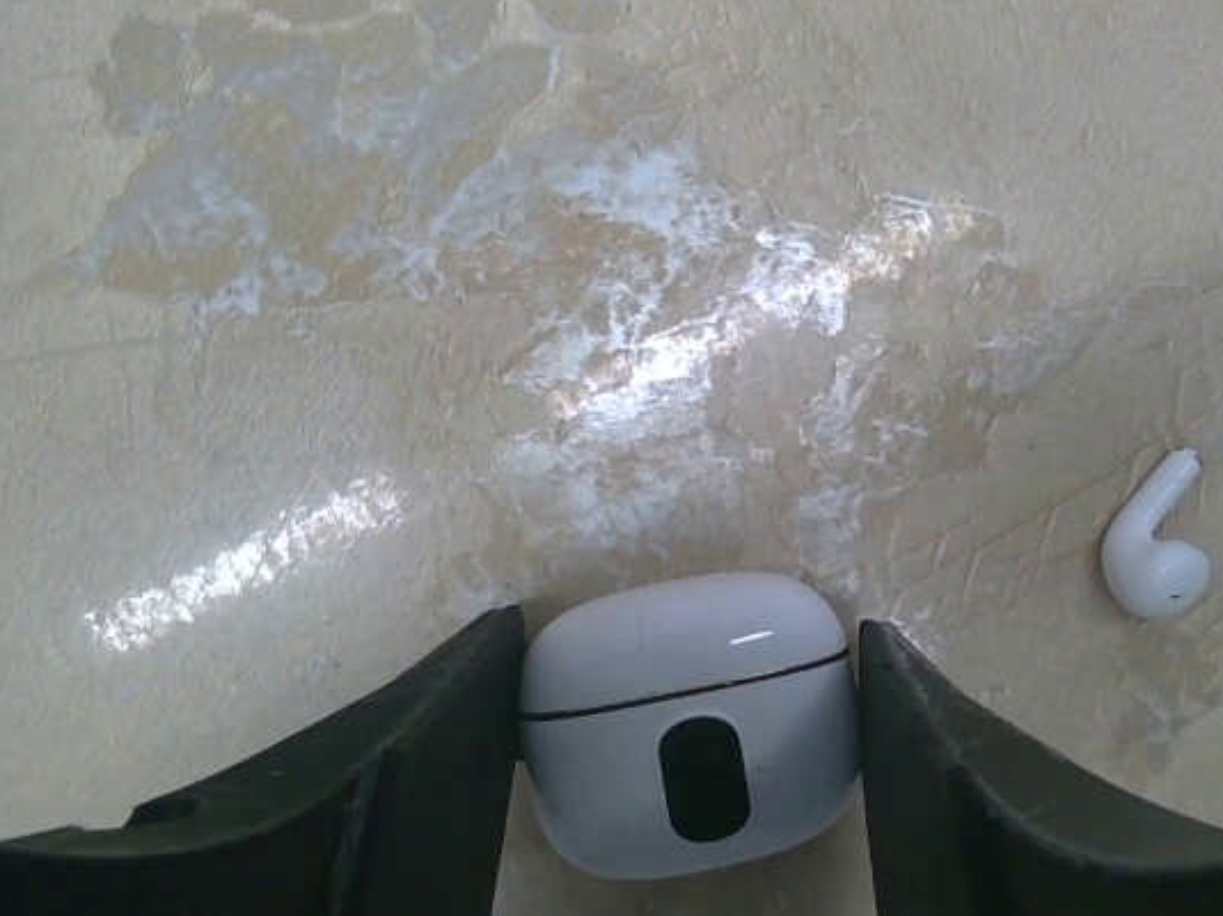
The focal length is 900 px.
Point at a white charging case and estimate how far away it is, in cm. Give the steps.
Position in the image: (688, 704)
Opposite edges: (664, 585), (716, 867)
Size in pixels = √((716 - 664)² + (867 - 585)²) = 287 px
Actual size ≈ 4.3 cm
Distance from the camera = focal length × actual size / size in pixels = 900 × 4.3 / 287 = 13.5 cm
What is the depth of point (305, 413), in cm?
14.9
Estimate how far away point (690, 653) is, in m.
0.134
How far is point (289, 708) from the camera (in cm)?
14.8
